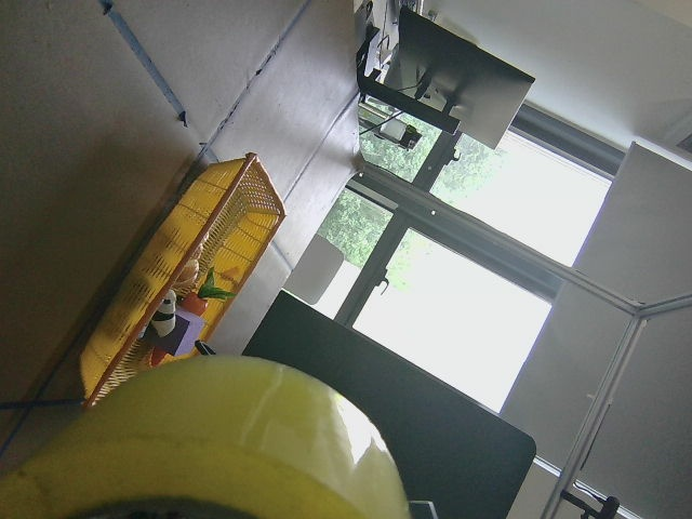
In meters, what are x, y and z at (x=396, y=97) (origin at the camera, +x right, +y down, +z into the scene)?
(0.127, -0.420, 1.281)

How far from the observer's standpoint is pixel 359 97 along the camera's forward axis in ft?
4.01

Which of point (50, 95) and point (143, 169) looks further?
point (143, 169)

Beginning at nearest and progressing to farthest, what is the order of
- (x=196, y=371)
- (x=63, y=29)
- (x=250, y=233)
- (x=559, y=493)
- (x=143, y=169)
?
(x=196, y=371) → (x=63, y=29) → (x=143, y=169) → (x=250, y=233) → (x=559, y=493)

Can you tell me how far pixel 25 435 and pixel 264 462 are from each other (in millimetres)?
705

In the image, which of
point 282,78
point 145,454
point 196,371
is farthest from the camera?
point 282,78

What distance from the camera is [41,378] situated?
2.037ft

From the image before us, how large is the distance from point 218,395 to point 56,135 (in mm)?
433

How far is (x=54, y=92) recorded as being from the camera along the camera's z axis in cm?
42.8

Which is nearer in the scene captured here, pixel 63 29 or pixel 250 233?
pixel 63 29

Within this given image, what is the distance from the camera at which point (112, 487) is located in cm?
10.2

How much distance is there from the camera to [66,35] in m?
0.41

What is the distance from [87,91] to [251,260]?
0.50 meters

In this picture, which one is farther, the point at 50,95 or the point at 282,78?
the point at 282,78

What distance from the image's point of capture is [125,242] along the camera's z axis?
0.64m

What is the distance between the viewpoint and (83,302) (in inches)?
24.52

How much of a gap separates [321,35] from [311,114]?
0.17m

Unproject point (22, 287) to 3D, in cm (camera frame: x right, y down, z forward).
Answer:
(-33.0, 2.5, 51.0)

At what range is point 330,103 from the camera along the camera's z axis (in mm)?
1050

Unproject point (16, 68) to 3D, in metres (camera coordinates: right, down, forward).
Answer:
(-0.255, -0.150, 0.386)

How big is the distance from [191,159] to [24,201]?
252mm

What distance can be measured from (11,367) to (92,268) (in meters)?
0.14

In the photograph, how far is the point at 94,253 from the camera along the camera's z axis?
591 mm
